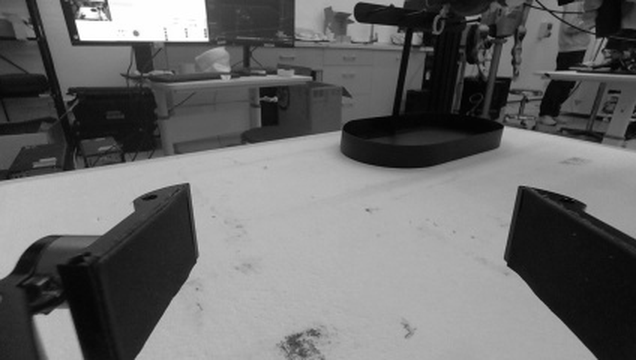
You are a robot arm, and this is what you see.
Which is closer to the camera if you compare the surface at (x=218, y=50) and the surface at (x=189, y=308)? the surface at (x=189, y=308)
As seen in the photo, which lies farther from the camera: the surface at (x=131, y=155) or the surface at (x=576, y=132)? the surface at (x=576, y=132)
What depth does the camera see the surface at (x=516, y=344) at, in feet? 0.5 ft
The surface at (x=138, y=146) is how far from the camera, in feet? 8.1 ft
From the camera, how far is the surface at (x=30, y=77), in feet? 7.2 ft
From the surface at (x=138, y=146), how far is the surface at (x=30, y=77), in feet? 2.6 ft
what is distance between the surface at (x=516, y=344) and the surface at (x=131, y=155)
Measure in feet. 9.0 ft
